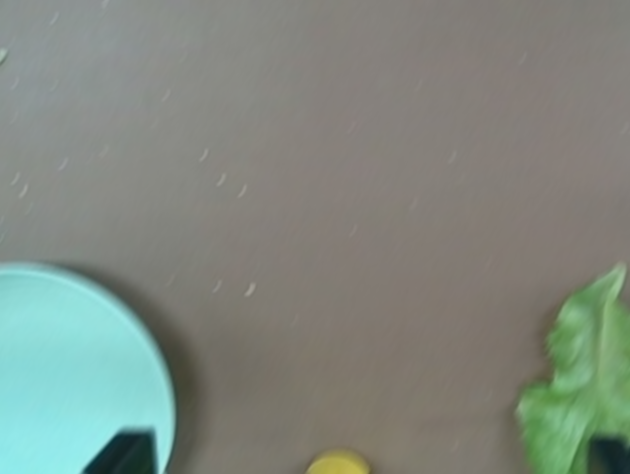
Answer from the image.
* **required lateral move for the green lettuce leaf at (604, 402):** Right
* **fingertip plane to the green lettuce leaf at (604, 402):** 30.7cm
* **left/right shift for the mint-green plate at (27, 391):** Left: 26.4cm
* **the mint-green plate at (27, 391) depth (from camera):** 50.5cm
